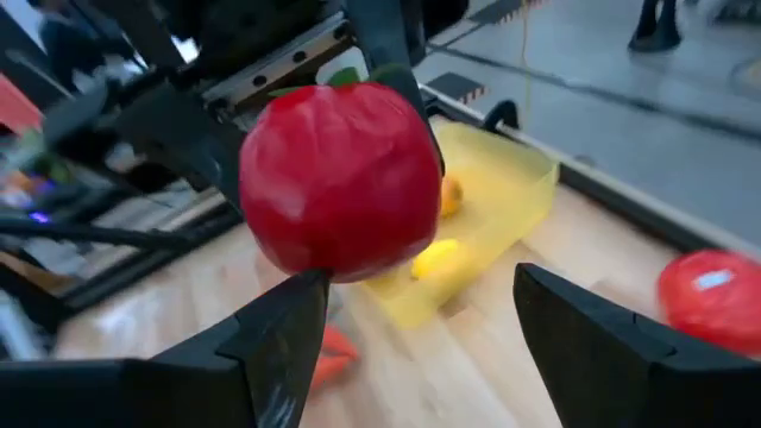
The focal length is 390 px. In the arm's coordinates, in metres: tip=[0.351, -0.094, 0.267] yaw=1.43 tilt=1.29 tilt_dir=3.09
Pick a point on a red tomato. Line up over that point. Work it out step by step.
Red tomato: pixel (341, 172)
Spot straight below the gripper: below the image
Offset right in the image ~ -0.013 m
Offset up in the image ~ 0.014 m
Image right, in the arm's axes = (cos(yaw), sin(yaw)) = (cos(1.43), sin(1.43)) = (0.140, 0.990)
Image up, in the arm's axes = (-sin(yaw), cos(yaw)) = (-0.990, 0.140)
Move = offset right * image right + offset up * image up = -0.013 * (0.140, 0.990) + 0.014 * (-0.990, 0.140) = (-0.016, -0.011) m
Goal = tip + move = (0.351, -0.094) + (-0.016, -0.011) = (0.335, -0.105) m
Distance to move = sqrt((-0.016)**2 + (-0.011)**2) = 0.019 m
Lined up to begin with (within 0.02 m)? 0.019 < 0.02, so yes
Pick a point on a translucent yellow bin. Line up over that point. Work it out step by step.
Translucent yellow bin: pixel (505, 172)
Spot straight below the gripper: below the image
Offset right in the image ~ 0.086 m
Offset up in the image ~ 0.375 m
Image right, in the arm's axes = (cos(yaw), sin(yaw)) = (cos(1.43), sin(1.43)) = (0.140, 0.990)
Image up, in the arm's axes = (-sin(yaw), cos(yaw)) = (-0.990, 0.140)
Move = offset right * image right + offset up * image up = 0.086 * (0.140, 0.990) + 0.375 * (-0.990, 0.140) = (-0.359, 0.138) m
Goal = tip + move = (0.351, -0.094) + (-0.359, 0.138) = (-0.008, 0.044) m
Distance to move = sqrt((-0.359)**2 + 0.138**2) = 0.385 m
Lined up to begin with (within 0.02 m)? 0.385 >= 0.02, so no
